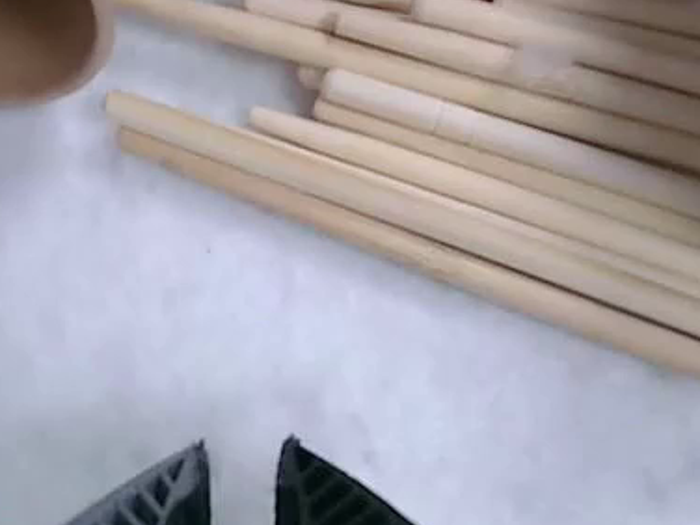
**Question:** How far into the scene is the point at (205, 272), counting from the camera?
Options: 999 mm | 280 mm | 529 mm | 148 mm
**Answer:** 148 mm

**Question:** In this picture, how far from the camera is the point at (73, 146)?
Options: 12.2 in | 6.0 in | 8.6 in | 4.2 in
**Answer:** 6.0 in

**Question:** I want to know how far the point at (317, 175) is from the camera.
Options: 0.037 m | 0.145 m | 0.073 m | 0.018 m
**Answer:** 0.145 m

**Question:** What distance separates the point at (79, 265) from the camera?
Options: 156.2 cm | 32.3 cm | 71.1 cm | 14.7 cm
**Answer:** 14.7 cm

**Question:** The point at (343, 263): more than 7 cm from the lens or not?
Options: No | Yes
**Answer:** Yes

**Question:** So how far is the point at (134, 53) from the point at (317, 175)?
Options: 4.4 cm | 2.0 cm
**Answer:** 4.4 cm

